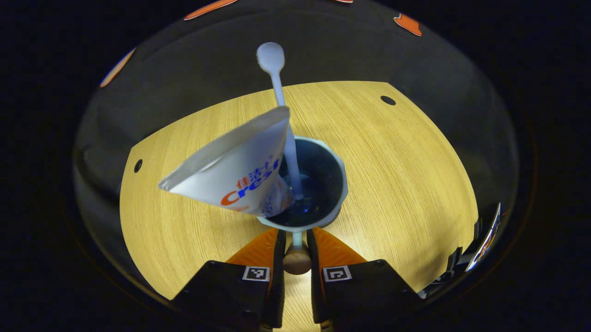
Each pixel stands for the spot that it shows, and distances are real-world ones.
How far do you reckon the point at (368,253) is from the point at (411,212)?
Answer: 11.7 centimeters
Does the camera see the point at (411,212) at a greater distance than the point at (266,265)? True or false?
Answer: true
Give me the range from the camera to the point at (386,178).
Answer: 24.1 centimeters
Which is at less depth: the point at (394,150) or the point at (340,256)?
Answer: the point at (340,256)
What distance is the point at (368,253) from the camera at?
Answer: 17.9 centimeters
